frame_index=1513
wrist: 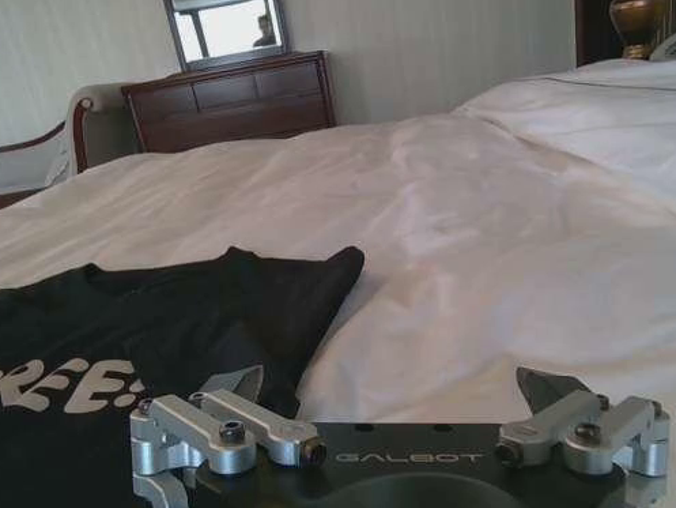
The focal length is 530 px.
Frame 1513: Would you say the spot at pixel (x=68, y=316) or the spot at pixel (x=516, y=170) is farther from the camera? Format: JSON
{"value": "spot at pixel (x=516, y=170)"}

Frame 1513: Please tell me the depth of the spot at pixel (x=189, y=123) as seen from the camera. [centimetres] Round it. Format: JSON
{"value_cm": 312}

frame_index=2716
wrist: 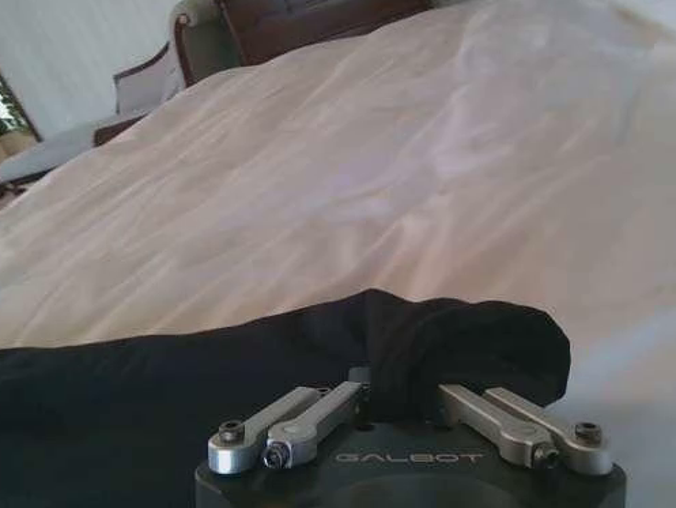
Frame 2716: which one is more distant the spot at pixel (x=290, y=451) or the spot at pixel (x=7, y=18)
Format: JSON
{"value": "spot at pixel (x=7, y=18)"}

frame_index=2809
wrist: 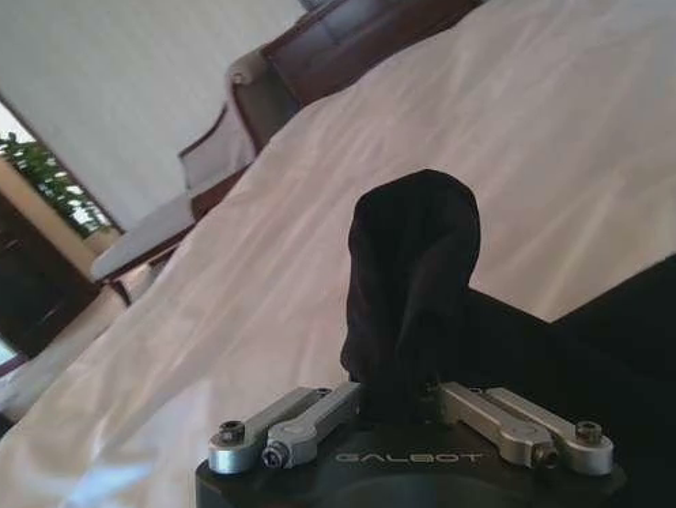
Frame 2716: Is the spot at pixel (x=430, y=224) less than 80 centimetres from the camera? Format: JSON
{"value": true}

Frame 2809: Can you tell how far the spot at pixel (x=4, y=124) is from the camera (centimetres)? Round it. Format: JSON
{"value_cm": 425}

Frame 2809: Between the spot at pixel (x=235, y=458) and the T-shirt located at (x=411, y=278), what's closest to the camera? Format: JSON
{"value": "spot at pixel (x=235, y=458)"}

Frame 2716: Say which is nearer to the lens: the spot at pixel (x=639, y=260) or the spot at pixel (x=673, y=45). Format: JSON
{"value": "spot at pixel (x=639, y=260)"}

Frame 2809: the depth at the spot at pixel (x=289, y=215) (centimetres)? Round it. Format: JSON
{"value_cm": 76}

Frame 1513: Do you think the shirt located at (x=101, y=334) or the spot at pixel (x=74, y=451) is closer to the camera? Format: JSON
{"value": "spot at pixel (x=74, y=451)"}

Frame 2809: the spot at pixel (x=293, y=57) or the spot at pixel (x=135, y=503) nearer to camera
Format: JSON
{"value": "spot at pixel (x=135, y=503)"}

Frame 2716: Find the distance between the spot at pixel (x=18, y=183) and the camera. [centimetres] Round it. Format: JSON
{"value_cm": 365}

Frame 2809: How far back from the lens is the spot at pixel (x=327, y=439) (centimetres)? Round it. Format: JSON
{"value_cm": 14}

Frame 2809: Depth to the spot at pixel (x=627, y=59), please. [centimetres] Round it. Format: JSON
{"value_cm": 50}

